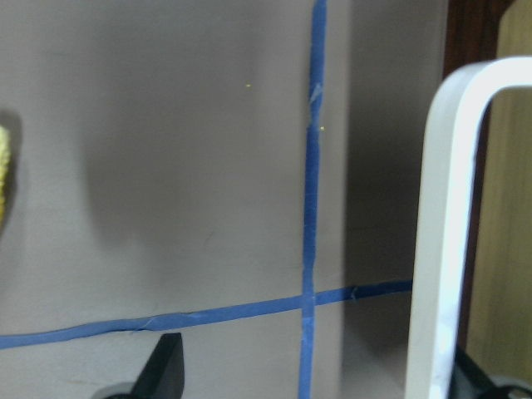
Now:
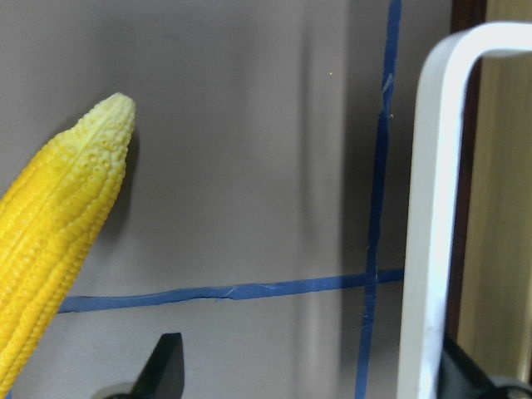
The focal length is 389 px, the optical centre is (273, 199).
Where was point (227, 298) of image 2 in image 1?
[144, 330]
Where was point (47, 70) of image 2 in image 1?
out of view
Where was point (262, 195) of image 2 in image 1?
[177, 219]
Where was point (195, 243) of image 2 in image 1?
[103, 273]
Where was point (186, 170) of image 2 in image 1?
[86, 196]
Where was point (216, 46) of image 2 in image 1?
[111, 59]
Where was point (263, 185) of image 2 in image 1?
[177, 209]
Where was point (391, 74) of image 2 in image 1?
[319, 84]
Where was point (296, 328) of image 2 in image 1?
[226, 357]
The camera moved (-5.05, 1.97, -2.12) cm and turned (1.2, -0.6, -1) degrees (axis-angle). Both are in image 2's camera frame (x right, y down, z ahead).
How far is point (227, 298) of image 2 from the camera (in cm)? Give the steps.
Match in image 1: (144, 330)
Lens distortion: small
With the camera's turn undone = (144, 330) rotated by (-1.2, 0.6, 1) degrees = (145, 336)
Shift in x = 145 - 227 = -82 px
Pixels from centre = 145 - 273 = -128 px
Depth = (focal length × move right - pixels from centre × move ahead) / shift = (389 × (-5.05) - (-128) × (-2.12)) / (-82) = (-1964.45 - 271.36) / (-82) = -2235.81 / (-82) = 27.3 cm
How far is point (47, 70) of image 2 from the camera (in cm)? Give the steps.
Match in image 1: out of view, so can't triangulate
Depth by eye ≈ 21.0 cm
